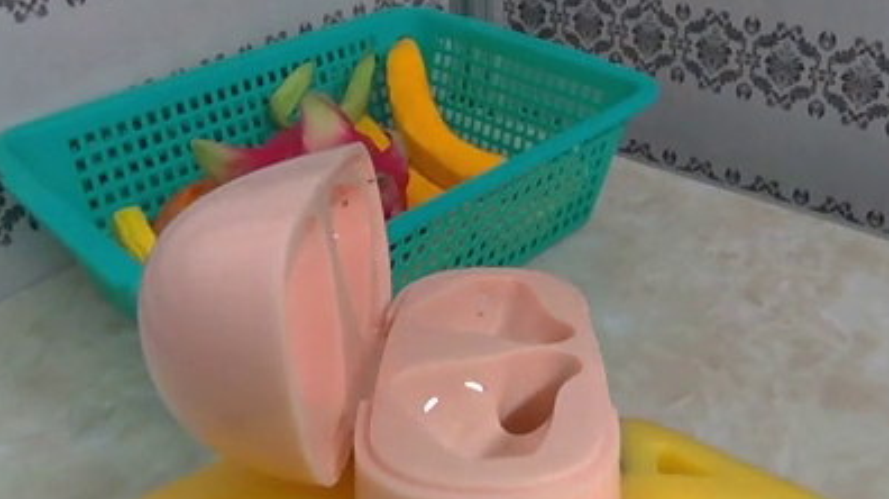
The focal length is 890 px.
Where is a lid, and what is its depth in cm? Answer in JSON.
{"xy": [263, 297], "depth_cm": 5.9}
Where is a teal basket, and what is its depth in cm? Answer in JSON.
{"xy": [542, 104], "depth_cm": 64.4}
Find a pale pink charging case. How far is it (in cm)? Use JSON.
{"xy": [463, 387], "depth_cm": 7.4}
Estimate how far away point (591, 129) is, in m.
0.524
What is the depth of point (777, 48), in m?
0.684
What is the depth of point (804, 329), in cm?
51.4
